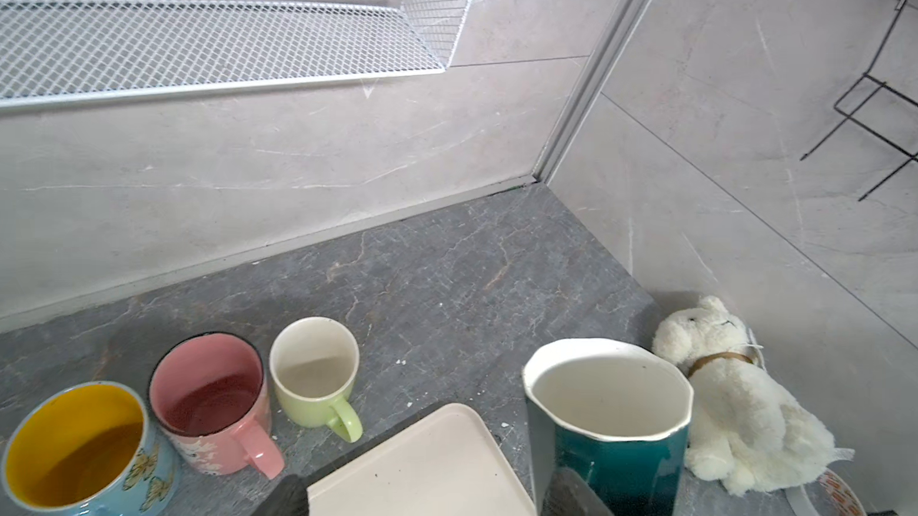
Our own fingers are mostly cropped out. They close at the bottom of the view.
Operator: How far left or right of the fingertips is the blue butterfly mug near <85, 456>?
Robot: left by 29.7 cm
Operator: The blue butterfly mug near <85, 456>: how far in front of the fingers, along the direction the hand points?
Robot: 17.6 cm
